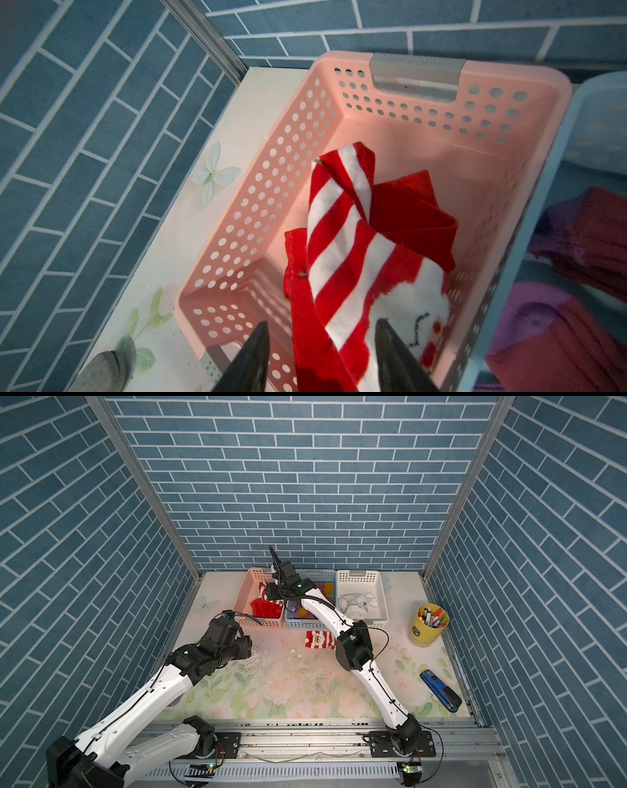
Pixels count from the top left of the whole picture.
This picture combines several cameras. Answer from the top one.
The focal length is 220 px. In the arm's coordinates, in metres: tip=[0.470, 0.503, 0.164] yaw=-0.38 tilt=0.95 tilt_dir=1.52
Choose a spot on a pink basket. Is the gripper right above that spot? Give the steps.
Pink basket: pixel (288, 142)
Going straight down, the gripper lands at: (336, 325)
Gap right in the picture ~ -0.069 m
Gap up in the picture ~ 0.165 m
Picture right, in the arm's axes = (cos(yaw), sin(yaw)) = (cos(-0.38), sin(-0.38)) = (0.929, -0.371)
Picture up, in the arm's axes = (-sin(yaw), cos(yaw)) = (0.371, 0.929)
Move = gap right * picture right + gap up * picture up = -0.069 * (0.929, -0.371) + 0.165 * (0.371, 0.929) = (-0.003, 0.179) m
Target = tip + move = (0.470, 0.503) + (-0.003, 0.179) = (0.467, 0.682) m
Distance to move = sqrt((-0.003)**2 + 0.179**2) = 0.179 m
Lined up (within 0.02 m)? 0.179 >= 0.02, so no
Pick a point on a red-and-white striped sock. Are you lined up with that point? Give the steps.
Red-and-white striped sock: pixel (342, 238)
Going straight down, the gripper lands at: (336, 325)
Gap right in the picture ~ 0.002 m
Gap up in the picture ~ 0.047 m
Picture right, in the arm's axes = (cos(yaw), sin(yaw)) = (cos(-0.38), sin(-0.38)) = (0.929, -0.371)
Picture up, in the arm's axes = (-sin(yaw), cos(yaw)) = (0.371, 0.929)
Move = gap right * picture right + gap up * picture up = 0.002 * (0.929, -0.371) + 0.047 * (0.371, 0.929) = (0.019, 0.043) m
Target = tip + move = (0.470, 0.503) + (0.019, 0.043) = (0.489, 0.546) m
Distance to move = sqrt(0.019**2 + 0.043**2) = 0.047 m
Lined up (within 0.02 m)? 0.047 >= 0.02, so no
